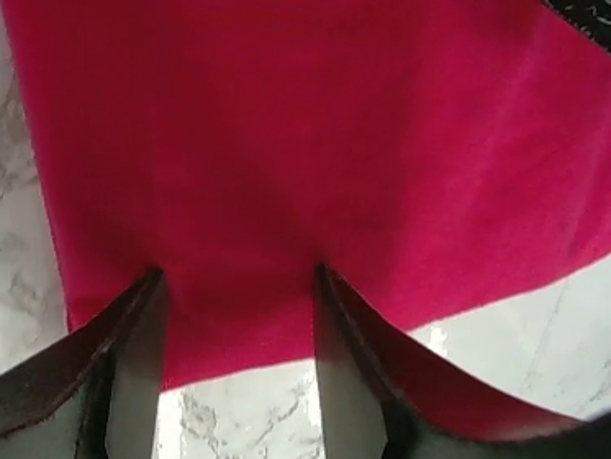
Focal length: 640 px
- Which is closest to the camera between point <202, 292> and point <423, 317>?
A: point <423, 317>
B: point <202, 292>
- B
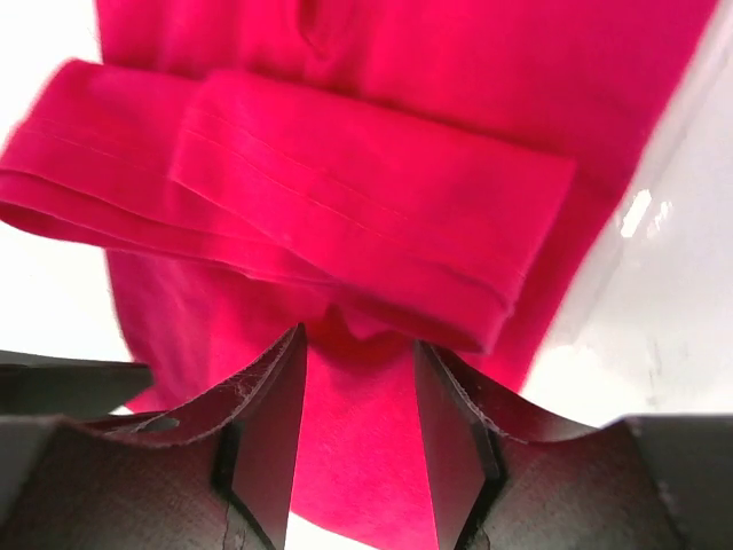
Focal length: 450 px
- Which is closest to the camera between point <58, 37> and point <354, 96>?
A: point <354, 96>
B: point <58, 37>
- A
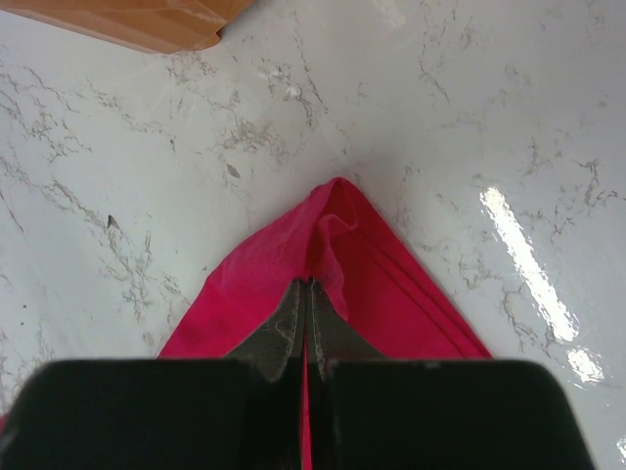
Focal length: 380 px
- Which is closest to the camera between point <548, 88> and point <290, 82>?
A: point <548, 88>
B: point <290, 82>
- A
